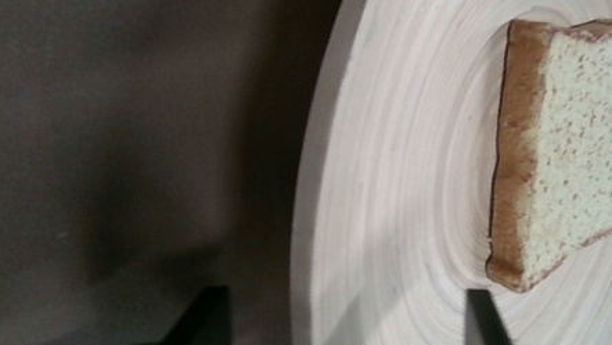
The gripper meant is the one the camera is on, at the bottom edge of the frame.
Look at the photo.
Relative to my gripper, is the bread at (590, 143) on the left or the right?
right
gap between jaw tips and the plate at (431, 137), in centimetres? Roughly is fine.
7cm
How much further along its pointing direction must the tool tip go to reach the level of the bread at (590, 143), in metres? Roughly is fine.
0.09m
